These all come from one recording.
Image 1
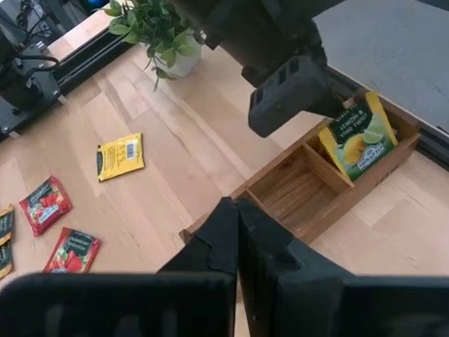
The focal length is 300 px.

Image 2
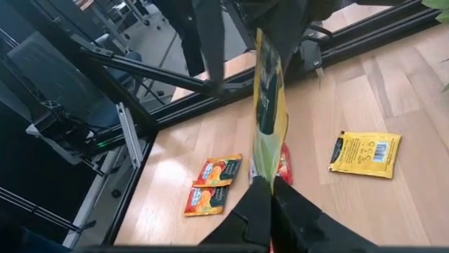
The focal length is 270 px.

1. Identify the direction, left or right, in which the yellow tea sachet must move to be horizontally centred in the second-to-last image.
right
